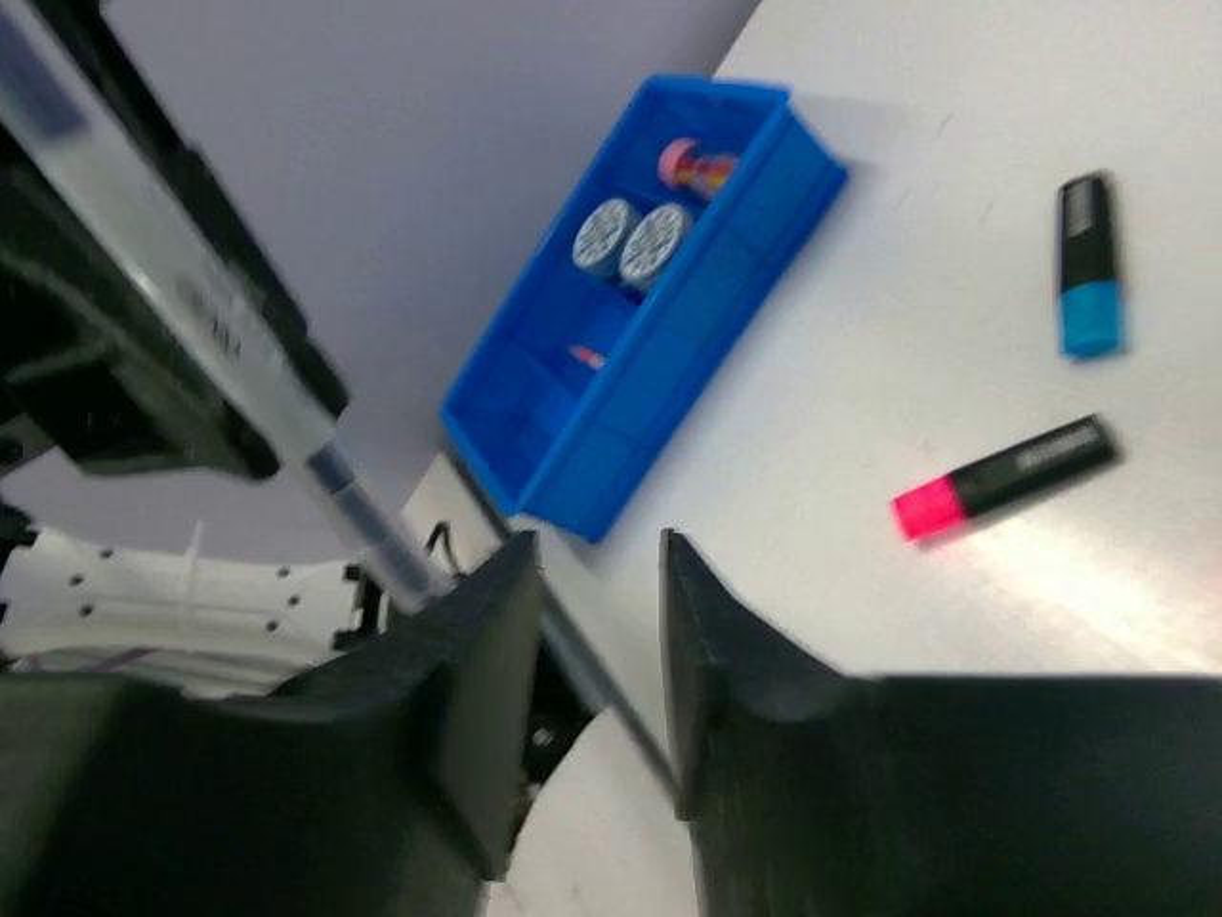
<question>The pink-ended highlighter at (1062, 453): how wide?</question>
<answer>About 24 millimetres, judging by the image.</answer>
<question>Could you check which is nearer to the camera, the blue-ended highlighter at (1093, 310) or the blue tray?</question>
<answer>The blue-ended highlighter is in front.</answer>
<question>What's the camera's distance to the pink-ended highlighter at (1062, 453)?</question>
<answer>Maybe 346 millimetres.</answer>
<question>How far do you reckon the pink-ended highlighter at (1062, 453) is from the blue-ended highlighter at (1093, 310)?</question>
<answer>That's roughly 74 millimetres.</answer>
